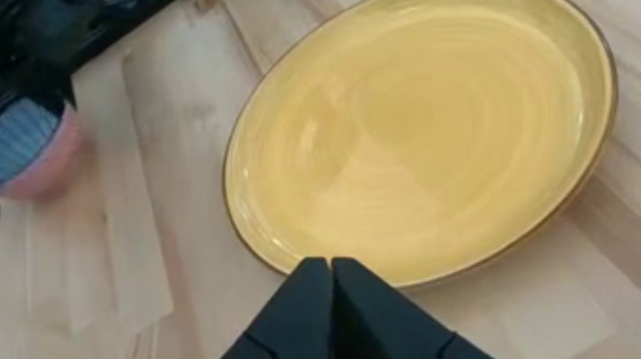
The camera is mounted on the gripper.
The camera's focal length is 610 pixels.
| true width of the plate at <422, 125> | 26.2 centimeters |
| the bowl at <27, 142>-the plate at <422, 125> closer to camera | The plate |
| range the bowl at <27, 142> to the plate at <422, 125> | 38.3 centimeters |
